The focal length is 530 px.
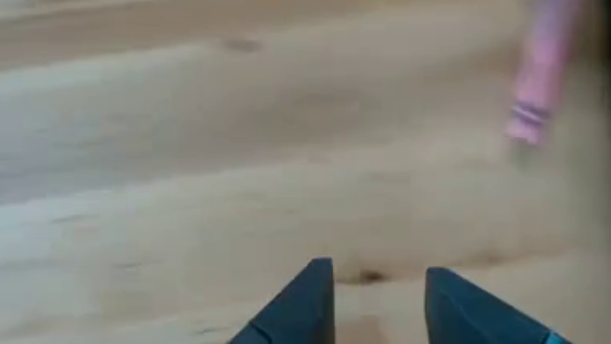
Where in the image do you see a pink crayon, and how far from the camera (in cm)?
(539, 50), 17.1 cm

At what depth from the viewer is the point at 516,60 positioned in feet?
0.567

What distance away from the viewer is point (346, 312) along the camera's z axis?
0.178 m

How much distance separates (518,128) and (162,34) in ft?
0.404

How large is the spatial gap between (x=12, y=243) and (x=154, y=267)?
50 mm

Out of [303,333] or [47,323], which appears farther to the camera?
[47,323]

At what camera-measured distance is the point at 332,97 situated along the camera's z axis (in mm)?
177

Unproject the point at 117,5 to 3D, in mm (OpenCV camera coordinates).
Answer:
(-62, -55, 181)

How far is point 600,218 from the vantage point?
17.2 cm

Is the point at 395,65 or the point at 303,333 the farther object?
the point at 395,65

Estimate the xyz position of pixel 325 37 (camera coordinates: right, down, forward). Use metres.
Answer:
(0.007, -0.044, 0.177)

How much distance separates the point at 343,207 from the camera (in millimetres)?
178

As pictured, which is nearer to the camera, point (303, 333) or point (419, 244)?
point (303, 333)

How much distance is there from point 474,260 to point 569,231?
0.112 feet

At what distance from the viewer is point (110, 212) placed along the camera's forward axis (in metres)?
0.183

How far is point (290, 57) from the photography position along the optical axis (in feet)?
0.582

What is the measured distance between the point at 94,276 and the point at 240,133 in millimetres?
71

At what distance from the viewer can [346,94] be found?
17.7 cm
